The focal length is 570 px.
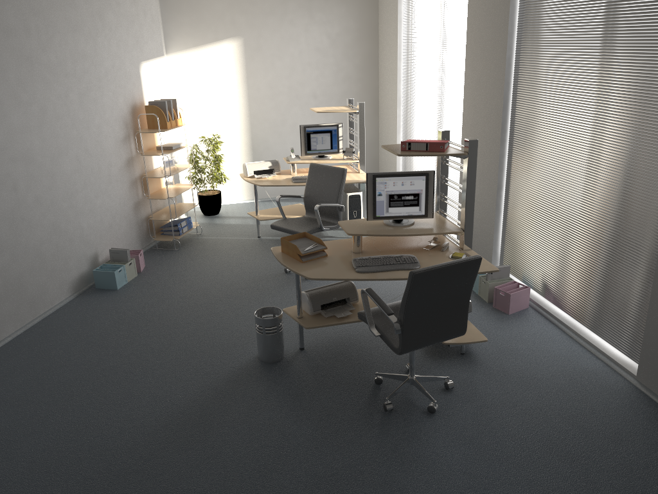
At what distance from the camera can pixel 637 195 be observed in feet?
12.4

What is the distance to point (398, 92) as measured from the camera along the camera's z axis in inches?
306

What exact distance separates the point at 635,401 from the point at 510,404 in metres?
0.81

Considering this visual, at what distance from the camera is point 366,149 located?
8752mm

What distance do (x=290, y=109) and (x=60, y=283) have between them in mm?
4240

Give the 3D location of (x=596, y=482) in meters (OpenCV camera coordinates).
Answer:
(1.43, 1.26, 3.05)

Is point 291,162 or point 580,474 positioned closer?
point 580,474

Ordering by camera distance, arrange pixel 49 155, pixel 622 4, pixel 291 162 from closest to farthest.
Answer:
pixel 622 4 < pixel 49 155 < pixel 291 162

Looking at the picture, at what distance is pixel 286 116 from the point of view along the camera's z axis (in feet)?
27.3

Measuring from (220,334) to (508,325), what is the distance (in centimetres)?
238

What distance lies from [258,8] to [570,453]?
672 cm

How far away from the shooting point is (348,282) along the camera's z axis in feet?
14.9

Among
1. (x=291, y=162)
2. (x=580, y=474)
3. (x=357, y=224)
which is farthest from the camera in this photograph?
(x=291, y=162)

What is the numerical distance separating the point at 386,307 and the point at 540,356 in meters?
1.54

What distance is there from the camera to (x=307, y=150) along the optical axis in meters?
6.91

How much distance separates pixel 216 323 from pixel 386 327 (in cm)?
186

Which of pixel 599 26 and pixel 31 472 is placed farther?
pixel 599 26

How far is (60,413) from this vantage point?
3778 millimetres

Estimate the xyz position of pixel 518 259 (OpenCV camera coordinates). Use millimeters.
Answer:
(1771, 117, 5314)

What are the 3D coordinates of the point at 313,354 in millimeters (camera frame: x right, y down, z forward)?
(-116, 822, 4379)

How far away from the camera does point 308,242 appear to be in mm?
4376

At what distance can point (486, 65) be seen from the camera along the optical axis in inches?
211

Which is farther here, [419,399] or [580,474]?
[419,399]
